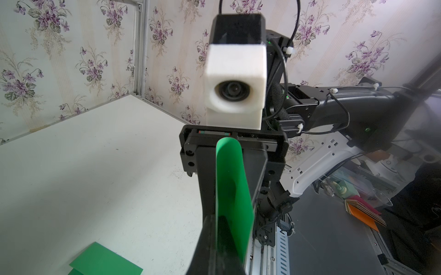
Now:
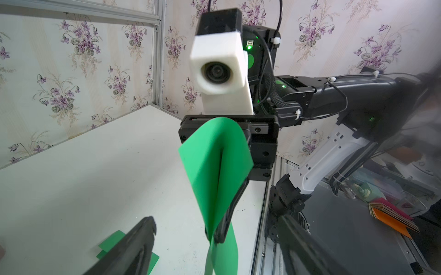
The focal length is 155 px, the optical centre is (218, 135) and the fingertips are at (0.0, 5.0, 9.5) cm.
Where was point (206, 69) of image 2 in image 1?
[222, 86]
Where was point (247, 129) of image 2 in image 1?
[261, 152]
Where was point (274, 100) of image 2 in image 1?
[280, 112]
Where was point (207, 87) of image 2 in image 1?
[220, 104]
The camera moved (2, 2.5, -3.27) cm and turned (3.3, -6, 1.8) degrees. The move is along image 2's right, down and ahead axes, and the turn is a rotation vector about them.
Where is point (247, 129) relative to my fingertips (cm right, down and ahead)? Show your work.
Same point in image 1: (261, 152)
Lens distortion: small
With the camera's turn undone = (261, 152) rotated by (-3.3, 6, -1.8) degrees = (280, 160)
Parallax in x = 280 − 247 = 33 px
Pixels from centre = 280 − 218 = 62 px
Depth = (focal length × move right − pixels from centre × move ahead) / parallax = (155 × 2 − 62 × (-3.27)) / 33 = (310 − (-202.74)) / 33 = 512.74 / 33 = 15.5 cm
Right of the camera = (x − centre x) × depth / focal length = (247 − 218) × 15.5 / 155 = 2.9 cm
Down from the camera = (y − centre y) × depth / focal length = (129 − 135) × 15.5 / 155 = -0.6 cm
From the fingertips = (right, down, depth) − fingertips = (2.9, -0.6, 15.5) − (0.0, 5.0, 9.5) = (2.9, -5.6, 6.0) cm
Between the fingers? no
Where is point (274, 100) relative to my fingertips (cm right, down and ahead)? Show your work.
Same point in image 1: (280, 112)
Lens distortion: small
With the camera's turn undone = (280, 112) rotated by (-3.3, 6, -1.8) degrees = (299, 118)
Parallax in x = 299 − 274 = 25 px
Pixels from centre = 299 − 218 = 81 px
Depth = (focal length × move right − pixels from centre × move ahead) / parallax = (155 × 2 − 81 × (-3.27)) / 25 = (310 − (-264.87)) / 25 = 574.87 / 25 = 23.0 cm
Right of the camera ≈ 8.5 cm
Down from the camera ≈ -5.0 cm
From the fingertips = (right, down, depth) − fingertips = (8.5, -5.0, 23.0) − (0.0, 5.0, 9.5) = (8.5, -10.0, 13.5) cm
Between the fingers? no
